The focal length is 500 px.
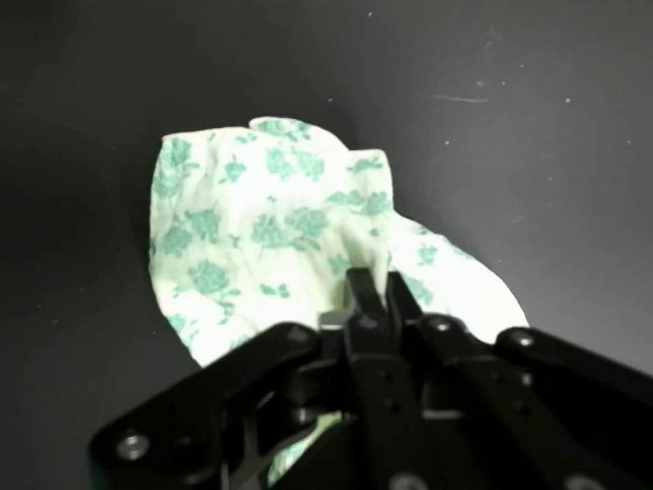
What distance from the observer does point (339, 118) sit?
224mm

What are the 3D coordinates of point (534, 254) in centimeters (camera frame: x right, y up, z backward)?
(10.0, -0.5, -25.2)

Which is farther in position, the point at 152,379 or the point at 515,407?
the point at 152,379

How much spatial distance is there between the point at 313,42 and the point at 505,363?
16.1cm

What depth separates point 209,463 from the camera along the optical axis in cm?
8.5

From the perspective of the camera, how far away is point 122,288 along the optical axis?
23.1 cm

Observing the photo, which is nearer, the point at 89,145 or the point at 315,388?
the point at 315,388

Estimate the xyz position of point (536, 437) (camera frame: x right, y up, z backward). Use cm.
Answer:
(3.3, -3.1, -8.3)

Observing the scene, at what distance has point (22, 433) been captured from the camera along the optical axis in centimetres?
24.4

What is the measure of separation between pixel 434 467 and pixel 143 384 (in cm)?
20.5

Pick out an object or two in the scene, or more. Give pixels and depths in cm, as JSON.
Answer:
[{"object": "cloth", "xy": [257, 211], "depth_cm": 19.9}]

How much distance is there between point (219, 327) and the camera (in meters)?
0.209

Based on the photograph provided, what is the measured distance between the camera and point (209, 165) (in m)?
0.201

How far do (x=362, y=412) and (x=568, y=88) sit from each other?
0.667 feet

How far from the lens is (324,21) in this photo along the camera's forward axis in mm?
213

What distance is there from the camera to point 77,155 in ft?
0.702

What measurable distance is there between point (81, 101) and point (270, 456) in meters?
0.173

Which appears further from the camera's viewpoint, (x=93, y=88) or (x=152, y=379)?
(x=152, y=379)
